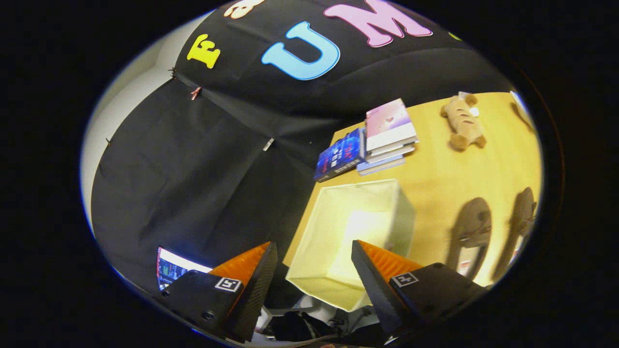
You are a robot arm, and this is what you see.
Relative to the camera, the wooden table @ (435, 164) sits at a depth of 35.2cm.
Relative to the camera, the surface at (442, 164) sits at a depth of 33.2cm.
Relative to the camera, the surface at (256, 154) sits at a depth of 97.7cm.
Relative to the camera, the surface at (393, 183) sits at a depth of 25.9cm.
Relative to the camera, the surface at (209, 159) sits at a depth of 79.9cm.
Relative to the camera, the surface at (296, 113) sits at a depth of 89.2cm.
